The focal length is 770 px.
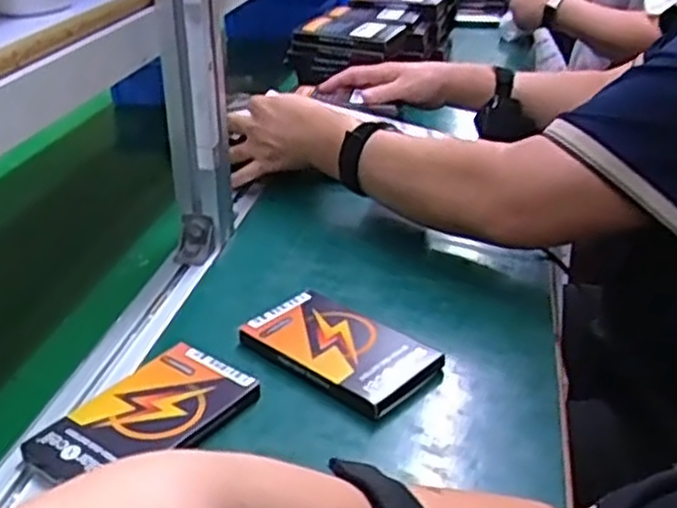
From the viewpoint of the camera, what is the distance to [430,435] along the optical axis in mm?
495

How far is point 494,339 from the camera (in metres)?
0.58

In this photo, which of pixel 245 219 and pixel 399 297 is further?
pixel 245 219

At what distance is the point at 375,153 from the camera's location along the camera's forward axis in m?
0.69

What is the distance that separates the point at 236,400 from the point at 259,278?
185 millimetres

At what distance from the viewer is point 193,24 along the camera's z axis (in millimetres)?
608

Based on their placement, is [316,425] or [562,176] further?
[562,176]

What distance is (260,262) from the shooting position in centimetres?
69.6

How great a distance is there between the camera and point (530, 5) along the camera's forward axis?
4.060 feet

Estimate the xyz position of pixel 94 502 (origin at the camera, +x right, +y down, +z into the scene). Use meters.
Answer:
(-0.059, 0.060, 0.185)

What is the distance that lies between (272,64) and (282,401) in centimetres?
99.5

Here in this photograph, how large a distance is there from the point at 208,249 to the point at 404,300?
0.19 meters

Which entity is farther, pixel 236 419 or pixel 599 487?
pixel 599 487

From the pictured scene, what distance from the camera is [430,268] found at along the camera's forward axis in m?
0.70

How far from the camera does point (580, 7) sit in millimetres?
1185

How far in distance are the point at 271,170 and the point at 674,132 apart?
395mm

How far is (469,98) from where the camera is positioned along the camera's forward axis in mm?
935

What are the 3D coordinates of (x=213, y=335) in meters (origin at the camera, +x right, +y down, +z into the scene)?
(-0.100, 0.065, 0.613)

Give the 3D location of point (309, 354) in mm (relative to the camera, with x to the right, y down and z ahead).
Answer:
(-21, 71, 545)

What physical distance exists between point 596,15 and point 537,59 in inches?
8.23

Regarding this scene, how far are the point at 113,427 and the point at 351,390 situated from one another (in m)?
0.15

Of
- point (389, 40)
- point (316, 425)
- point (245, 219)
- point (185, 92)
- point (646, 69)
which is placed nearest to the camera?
point (316, 425)

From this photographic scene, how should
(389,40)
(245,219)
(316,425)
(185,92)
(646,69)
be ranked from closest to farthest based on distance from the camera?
1. (316,425)
2. (646,69)
3. (185,92)
4. (245,219)
5. (389,40)
